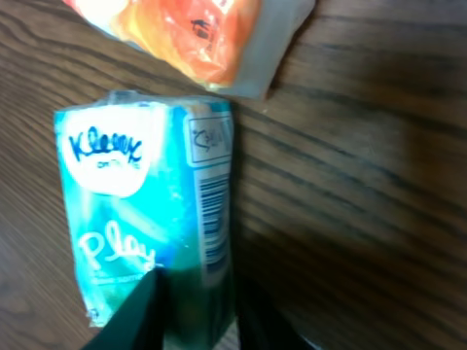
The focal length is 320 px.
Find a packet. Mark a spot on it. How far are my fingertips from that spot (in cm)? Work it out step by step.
Where the fingertips would meet: pixel (208, 289), depth ≈ 9.5 cm
Packet: pixel (144, 145), depth ≈ 7.8 cm
Forward = object depth − fingertip depth = 7.8 − 9.5 = -1.7 cm
Right of the fingertips ≈ -1.6 cm
Down from the fingertips ≈ -4.2 cm
Straight-line distance = √(forward² + right² + down²) = √((-1.7)² + (-1.6)² + (-4.2)²) = 4.8 cm
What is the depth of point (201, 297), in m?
0.08
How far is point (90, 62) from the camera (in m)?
0.13
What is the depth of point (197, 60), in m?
0.07
